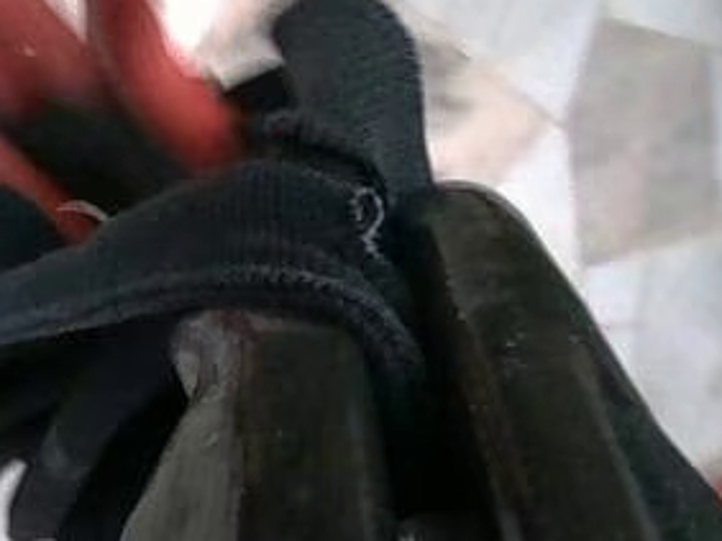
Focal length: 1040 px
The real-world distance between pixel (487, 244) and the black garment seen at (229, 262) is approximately 2 cm.
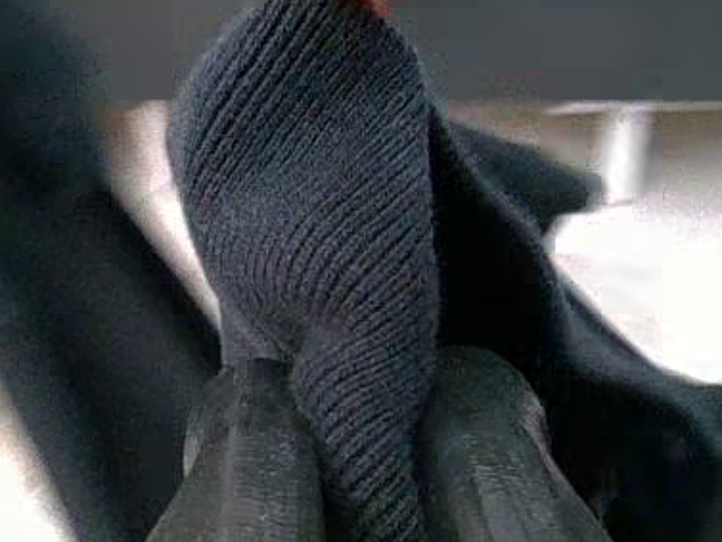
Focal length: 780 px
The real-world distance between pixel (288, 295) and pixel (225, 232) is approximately 1 cm.
